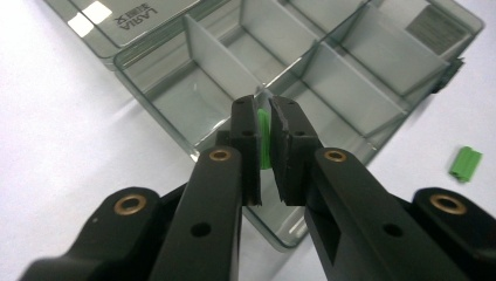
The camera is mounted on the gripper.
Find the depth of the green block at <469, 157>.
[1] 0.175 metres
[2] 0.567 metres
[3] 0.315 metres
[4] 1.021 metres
1

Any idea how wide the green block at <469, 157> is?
0.013 metres.

